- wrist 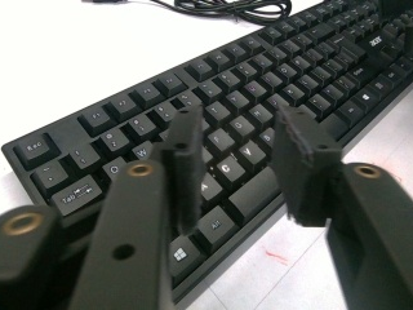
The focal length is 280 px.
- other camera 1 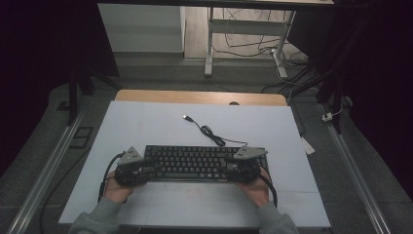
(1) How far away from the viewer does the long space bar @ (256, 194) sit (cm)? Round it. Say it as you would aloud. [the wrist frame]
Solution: sixteen centimetres
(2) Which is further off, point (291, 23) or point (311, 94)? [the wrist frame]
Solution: point (291, 23)
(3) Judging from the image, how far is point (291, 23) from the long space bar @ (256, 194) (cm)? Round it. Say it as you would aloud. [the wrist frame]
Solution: nineteen centimetres
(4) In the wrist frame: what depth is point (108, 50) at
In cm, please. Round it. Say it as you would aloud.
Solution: twenty-five centimetres
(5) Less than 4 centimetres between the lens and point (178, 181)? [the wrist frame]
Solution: no
